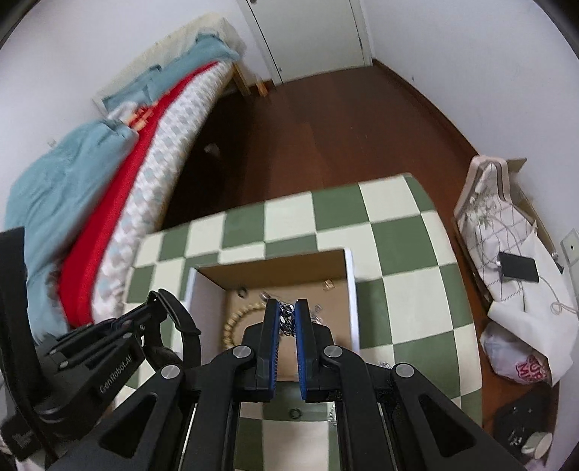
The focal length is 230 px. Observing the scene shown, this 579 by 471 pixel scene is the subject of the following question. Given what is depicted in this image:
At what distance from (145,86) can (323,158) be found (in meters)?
1.719

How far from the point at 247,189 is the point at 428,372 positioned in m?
1.063

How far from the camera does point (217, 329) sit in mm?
277

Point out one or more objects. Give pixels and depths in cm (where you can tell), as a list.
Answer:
- open cardboard box [350,292]: 19.4 cm
- beaded bracelet [233,322]
- phone [518,271]
- ring [294,413]
- silver chain [287,320]
- green-and-white checkered table [401,232]: 28.5 cm

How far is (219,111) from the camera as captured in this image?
1864 millimetres

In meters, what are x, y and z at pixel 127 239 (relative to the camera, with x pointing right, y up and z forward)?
(-0.403, -0.004, 0.476)

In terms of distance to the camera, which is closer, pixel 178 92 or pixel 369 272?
pixel 369 272

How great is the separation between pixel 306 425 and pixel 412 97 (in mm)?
1739

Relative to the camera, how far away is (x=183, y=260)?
374mm

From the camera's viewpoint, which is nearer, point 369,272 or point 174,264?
point 369,272

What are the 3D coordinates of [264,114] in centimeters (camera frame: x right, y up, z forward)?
(-18.2, 88.5, 153.5)

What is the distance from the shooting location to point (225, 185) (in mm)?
1188

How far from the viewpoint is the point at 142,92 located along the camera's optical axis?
142.0 centimetres

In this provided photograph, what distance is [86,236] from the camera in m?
0.474

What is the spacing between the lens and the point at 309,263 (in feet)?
0.802

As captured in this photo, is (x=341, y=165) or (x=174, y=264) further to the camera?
(x=341, y=165)

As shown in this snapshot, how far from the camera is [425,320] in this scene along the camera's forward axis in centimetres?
21.8

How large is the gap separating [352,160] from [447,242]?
0.846 meters
